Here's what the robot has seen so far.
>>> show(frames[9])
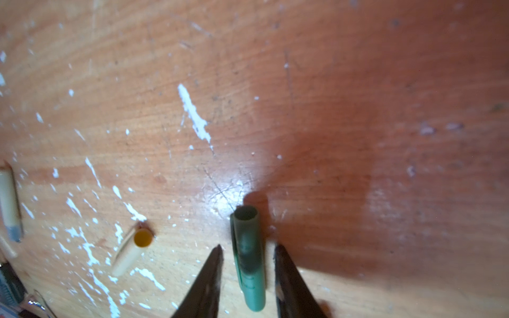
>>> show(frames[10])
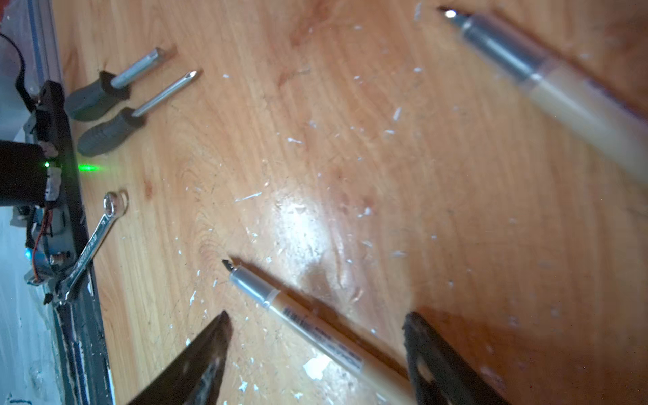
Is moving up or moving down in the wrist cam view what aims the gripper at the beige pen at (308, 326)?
Down

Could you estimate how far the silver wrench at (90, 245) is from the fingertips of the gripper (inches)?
10.1 in

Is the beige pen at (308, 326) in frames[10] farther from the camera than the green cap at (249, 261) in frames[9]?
Yes

